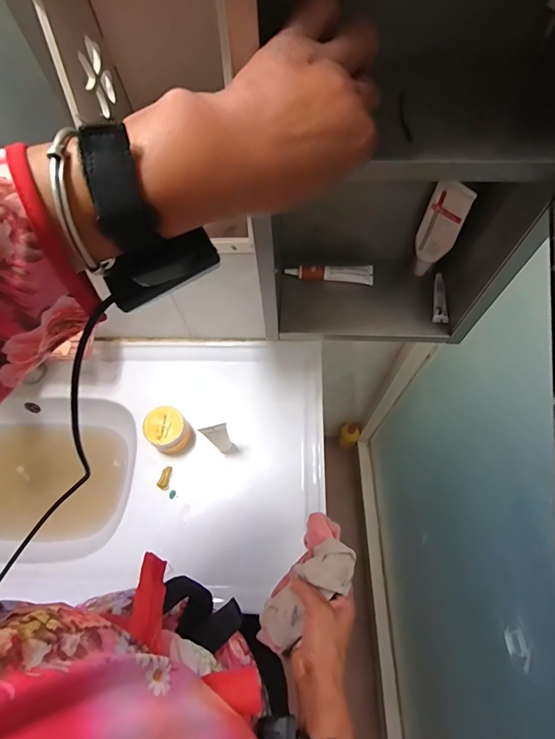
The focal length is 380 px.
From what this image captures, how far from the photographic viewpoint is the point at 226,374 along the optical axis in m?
0.76

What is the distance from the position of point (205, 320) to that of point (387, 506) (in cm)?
75.8

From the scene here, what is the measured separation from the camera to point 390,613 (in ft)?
3.45

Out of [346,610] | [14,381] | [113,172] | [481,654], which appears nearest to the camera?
[113,172]

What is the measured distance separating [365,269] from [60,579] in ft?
2.11

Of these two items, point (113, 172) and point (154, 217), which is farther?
point (154, 217)

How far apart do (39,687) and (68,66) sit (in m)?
0.38

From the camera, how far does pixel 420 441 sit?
33.16 inches

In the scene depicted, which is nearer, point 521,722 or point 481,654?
point 521,722

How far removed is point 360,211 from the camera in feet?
1.55

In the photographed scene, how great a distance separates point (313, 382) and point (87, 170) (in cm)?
58.0

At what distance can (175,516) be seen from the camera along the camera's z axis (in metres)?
0.64

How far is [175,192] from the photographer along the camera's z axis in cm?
18.0

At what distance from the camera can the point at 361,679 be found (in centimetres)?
110.9

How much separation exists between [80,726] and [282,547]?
17.92 inches

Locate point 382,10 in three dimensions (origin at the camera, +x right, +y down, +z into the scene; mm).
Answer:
(176, -602, 645)

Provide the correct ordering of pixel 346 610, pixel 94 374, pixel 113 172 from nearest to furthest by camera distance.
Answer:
pixel 113 172
pixel 346 610
pixel 94 374

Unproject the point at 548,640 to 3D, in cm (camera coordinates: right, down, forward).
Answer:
(28.7, 28.7, 40.7)

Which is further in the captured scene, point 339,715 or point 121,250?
point 339,715

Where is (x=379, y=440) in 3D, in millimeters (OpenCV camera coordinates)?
(317, 222, 1199)

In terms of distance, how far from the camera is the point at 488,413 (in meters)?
0.60

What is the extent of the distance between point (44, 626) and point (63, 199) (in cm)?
24.8

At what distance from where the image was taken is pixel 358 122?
20.1 centimetres
